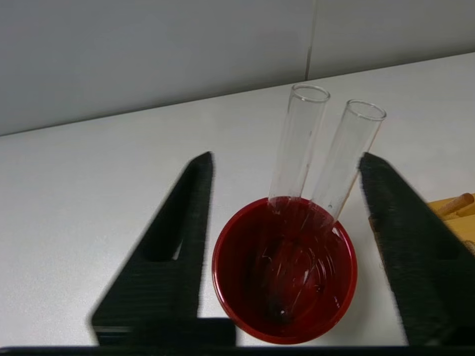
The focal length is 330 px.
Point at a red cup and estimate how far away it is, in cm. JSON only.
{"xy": [314, 293], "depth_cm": 22.6}
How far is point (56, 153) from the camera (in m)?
0.328
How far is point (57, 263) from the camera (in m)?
0.281
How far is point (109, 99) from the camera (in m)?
0.324
